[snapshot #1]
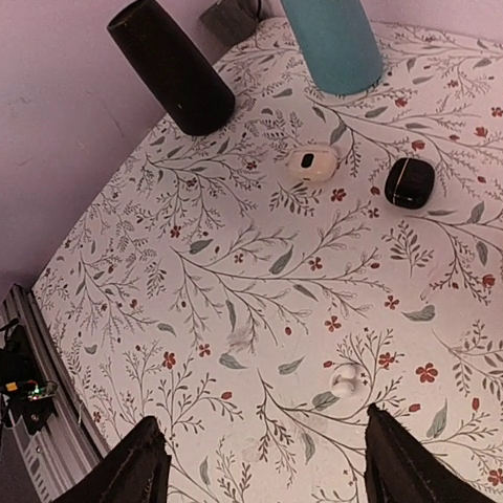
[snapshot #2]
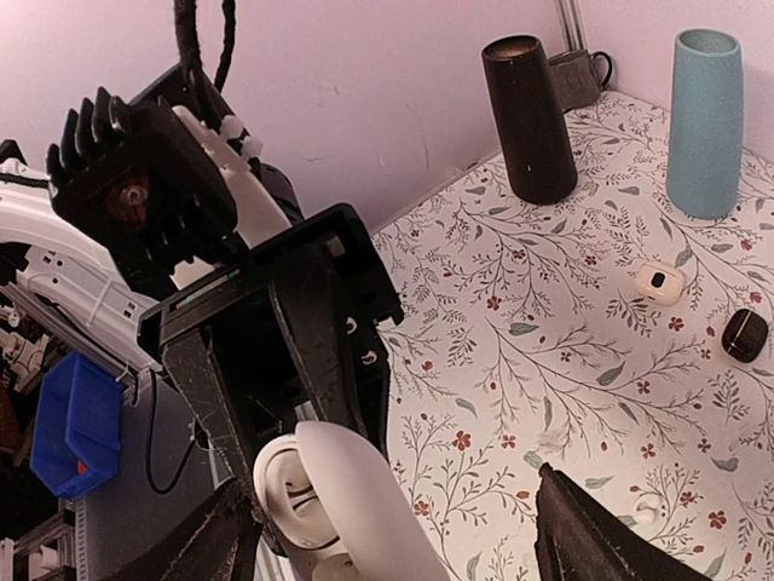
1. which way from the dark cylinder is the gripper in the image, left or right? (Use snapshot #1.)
right
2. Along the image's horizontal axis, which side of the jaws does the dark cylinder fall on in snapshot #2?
right
